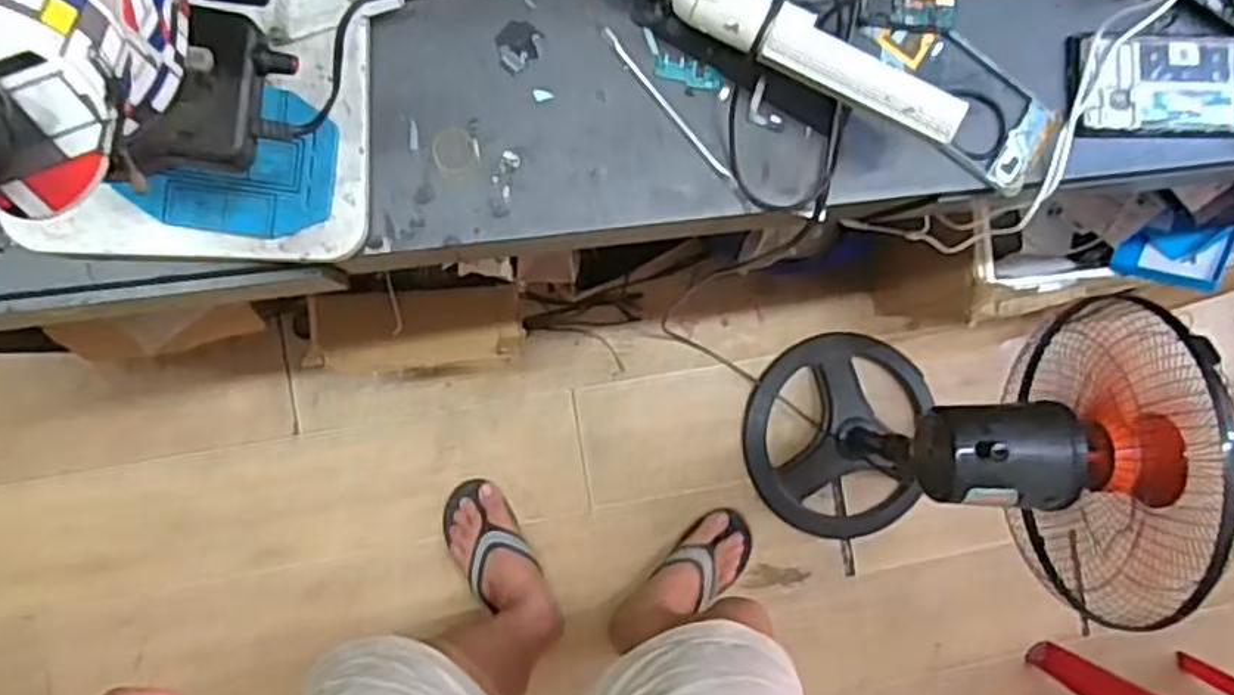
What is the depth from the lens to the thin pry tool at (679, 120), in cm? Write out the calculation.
Edge pixels: (602, 30), (741, 195)
True size across the line of sight ≈ 14.7 cm
Size in the image = √((741 − 602)² + (195 − 30)²) = 216 px
Focal length ≈ 880 px
Depth = focal length × true size / size in the image = 880 × 14.7 / 216 = 59.9 cm
